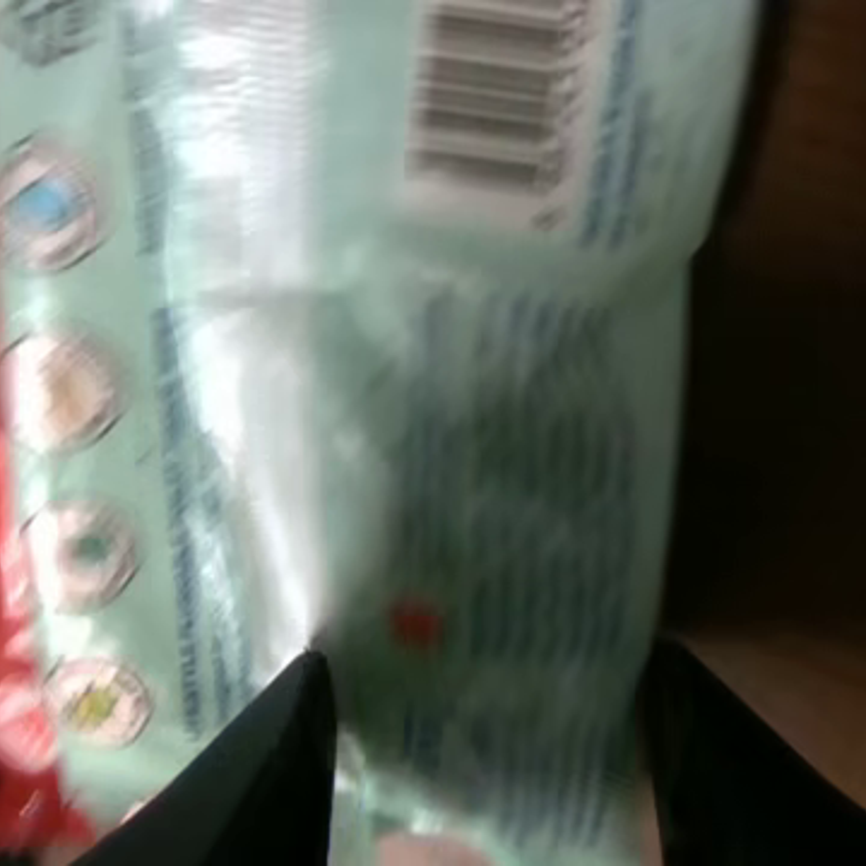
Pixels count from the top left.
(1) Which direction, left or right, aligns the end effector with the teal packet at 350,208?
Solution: left
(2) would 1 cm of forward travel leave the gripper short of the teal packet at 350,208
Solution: yes
